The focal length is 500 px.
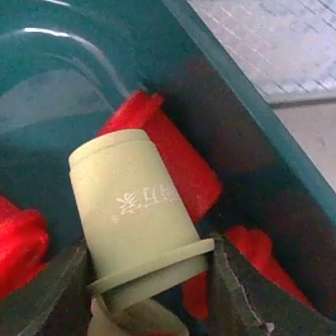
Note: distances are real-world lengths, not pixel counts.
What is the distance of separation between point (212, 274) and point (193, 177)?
0.147ft

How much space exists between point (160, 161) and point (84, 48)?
0.227 ft

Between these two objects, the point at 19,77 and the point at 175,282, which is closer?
the point at 175,282

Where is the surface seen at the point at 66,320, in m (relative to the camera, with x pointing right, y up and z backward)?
(-0.021, -0.031, -0.100)

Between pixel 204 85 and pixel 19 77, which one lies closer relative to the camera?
pixel 204 85

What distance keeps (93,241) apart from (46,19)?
0.10 meters

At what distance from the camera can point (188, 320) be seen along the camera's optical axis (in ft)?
0.56

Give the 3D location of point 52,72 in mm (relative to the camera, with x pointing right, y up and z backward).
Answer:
(-44, 36, -190)

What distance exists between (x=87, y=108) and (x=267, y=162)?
80mm

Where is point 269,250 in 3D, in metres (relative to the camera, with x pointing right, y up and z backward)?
(0.033, -0.027, -0.163)

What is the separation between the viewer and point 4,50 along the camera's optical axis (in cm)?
18.9

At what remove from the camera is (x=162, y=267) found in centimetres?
12.7

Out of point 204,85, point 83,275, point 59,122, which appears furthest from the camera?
point 59,122

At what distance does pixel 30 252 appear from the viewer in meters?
0.16

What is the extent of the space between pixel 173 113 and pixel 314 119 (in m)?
0.06

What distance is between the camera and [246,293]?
9.8cm

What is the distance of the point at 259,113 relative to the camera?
131mm

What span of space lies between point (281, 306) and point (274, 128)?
0.05 metres

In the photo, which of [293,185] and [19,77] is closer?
[293,185]

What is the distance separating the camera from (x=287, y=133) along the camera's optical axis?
0.13m

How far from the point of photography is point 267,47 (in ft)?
0.50

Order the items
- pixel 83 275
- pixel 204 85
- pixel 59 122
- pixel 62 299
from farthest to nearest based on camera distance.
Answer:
pixel 59 122 → pixel 204 85 → pixel 83 275 → pixel 62 299

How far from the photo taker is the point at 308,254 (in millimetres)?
153
